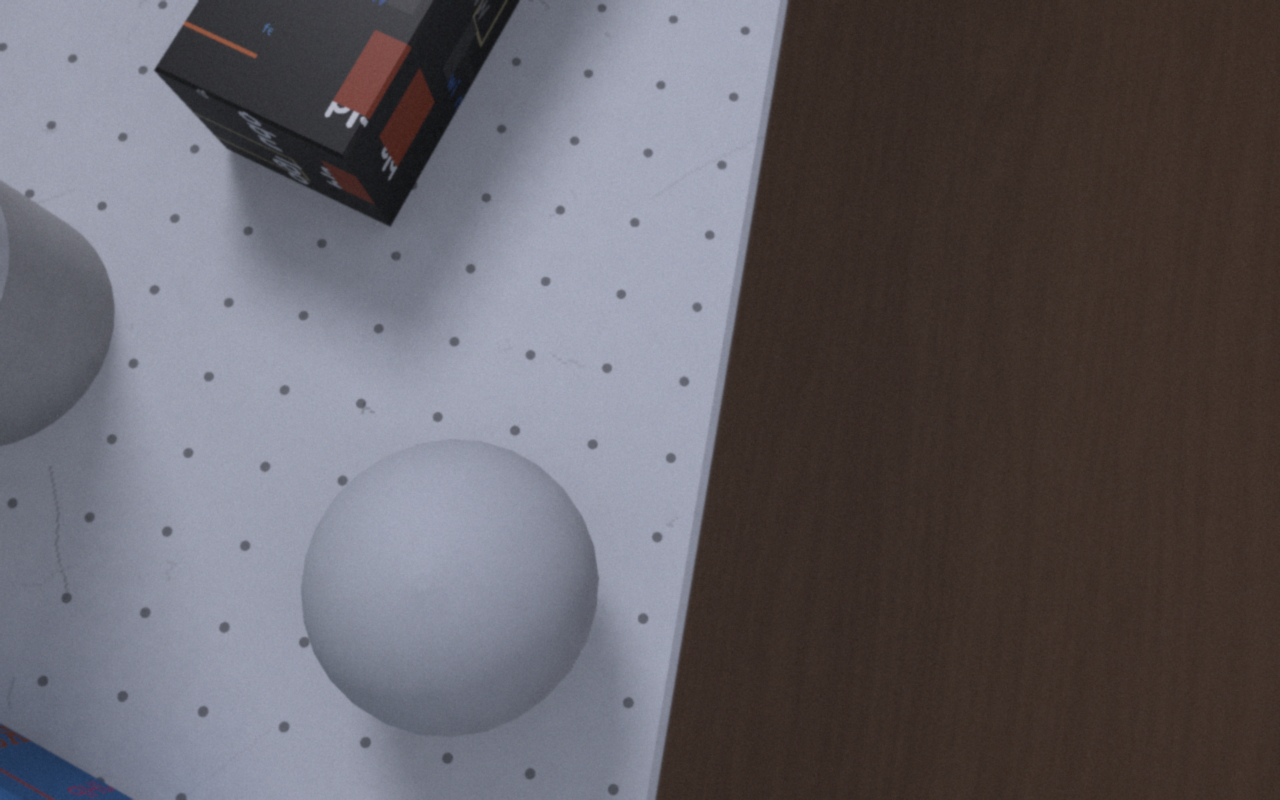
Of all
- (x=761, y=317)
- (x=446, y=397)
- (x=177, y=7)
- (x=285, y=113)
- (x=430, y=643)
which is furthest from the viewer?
(x=761, y=317)

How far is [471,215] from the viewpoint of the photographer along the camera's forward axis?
0.240 m

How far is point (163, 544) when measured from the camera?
22.5cm

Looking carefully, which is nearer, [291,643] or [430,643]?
[430,643]

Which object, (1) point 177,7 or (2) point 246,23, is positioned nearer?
(2) point 246,23

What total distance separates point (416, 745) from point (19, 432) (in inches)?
4.53

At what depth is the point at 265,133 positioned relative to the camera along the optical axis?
21.2cm

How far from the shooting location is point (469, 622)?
0.551ft

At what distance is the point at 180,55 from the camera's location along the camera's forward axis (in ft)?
0.678

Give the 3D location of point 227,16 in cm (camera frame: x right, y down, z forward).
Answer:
(-8.6, -8.0, 20.8)

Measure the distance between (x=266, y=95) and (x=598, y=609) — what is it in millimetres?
130

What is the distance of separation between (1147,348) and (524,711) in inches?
45.07

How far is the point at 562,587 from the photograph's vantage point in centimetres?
17.8

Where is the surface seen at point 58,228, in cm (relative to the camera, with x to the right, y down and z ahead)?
(-13.1, -3.9, 22.3)

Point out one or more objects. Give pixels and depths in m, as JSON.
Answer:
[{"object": "ball", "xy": [449, 588], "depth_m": 0.167}]

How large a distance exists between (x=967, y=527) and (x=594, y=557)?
3.269ft

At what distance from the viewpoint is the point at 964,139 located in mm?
1200

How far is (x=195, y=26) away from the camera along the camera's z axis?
20.8 cm
